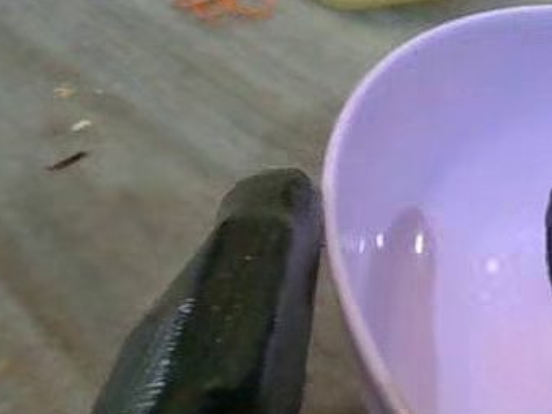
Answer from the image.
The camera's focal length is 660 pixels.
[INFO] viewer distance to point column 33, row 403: 13.8 centimetres.
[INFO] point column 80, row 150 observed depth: 19.0 centimetres.
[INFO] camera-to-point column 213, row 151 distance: 19.1 centimetres.
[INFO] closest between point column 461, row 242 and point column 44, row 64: Point column 461, row 242.
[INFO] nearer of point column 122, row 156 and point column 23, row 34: Point column 122, row 156.
